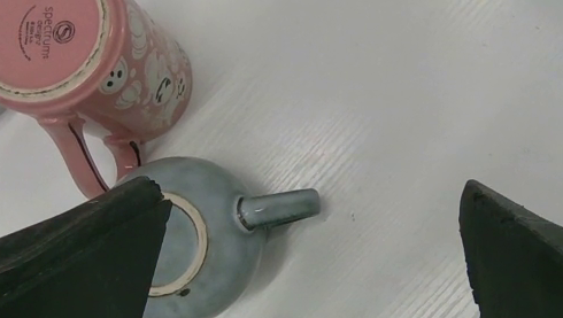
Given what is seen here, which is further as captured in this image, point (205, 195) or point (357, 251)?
point (357, 251)

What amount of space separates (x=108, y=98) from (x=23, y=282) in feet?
0.645

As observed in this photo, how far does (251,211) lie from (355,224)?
3.70 inches

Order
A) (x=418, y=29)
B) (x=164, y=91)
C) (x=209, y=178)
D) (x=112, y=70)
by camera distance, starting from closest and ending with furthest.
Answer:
(x=112, y=70) < (x=209, y=178) < (x=164, y=91) < (x=418, y=29)

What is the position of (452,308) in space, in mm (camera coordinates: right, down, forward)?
(113, 98, 324)

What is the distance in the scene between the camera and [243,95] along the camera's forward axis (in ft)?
1.177

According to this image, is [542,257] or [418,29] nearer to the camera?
[542,257]

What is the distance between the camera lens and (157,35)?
303 millimetres

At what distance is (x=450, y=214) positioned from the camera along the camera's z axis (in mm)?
331

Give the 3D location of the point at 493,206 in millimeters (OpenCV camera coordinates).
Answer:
(51, 11, 116)

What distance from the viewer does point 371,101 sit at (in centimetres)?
34.6

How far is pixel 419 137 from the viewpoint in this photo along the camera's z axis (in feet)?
1.112

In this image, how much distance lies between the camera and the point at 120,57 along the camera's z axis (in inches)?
10.14

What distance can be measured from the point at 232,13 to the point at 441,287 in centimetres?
24.3

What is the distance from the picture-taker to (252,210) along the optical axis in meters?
0.275

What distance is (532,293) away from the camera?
0.302 feet

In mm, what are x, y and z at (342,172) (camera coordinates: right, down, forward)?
(43, 9, 343)

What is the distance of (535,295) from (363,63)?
0.276m

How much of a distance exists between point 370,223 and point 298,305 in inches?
2.88

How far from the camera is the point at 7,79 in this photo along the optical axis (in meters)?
0.256

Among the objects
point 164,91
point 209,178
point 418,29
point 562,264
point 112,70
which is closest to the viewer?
point 562,264

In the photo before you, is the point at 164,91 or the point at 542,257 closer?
the point at 542,257

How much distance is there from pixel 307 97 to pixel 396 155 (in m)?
0.075
